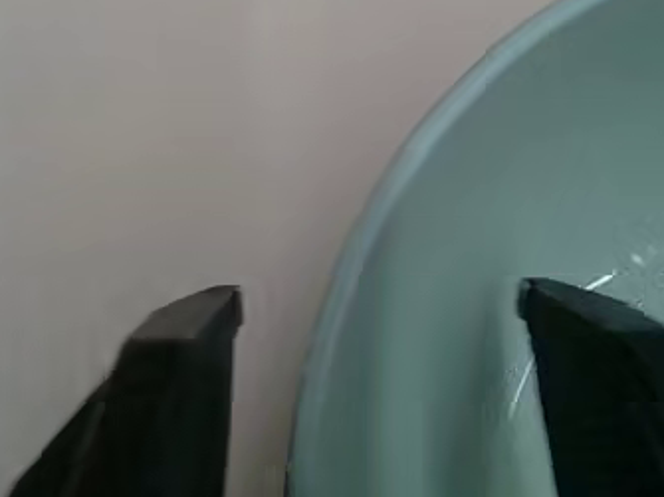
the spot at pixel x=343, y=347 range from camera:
8 centimeters
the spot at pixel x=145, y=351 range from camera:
8 centimeters
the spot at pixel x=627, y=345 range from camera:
7 centimeters
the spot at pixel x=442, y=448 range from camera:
10 centimeters
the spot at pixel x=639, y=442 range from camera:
7 centimeters
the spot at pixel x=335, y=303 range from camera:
8 centimeters
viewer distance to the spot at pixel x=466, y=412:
10 centimeters
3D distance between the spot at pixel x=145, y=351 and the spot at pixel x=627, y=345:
5 centimeters
